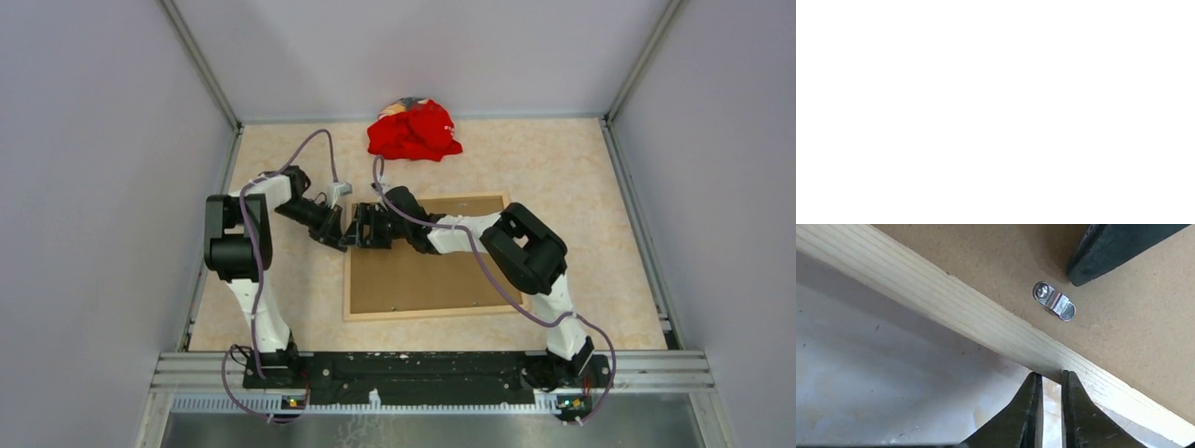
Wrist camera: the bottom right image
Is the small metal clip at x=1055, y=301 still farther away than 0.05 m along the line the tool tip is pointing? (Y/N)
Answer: N
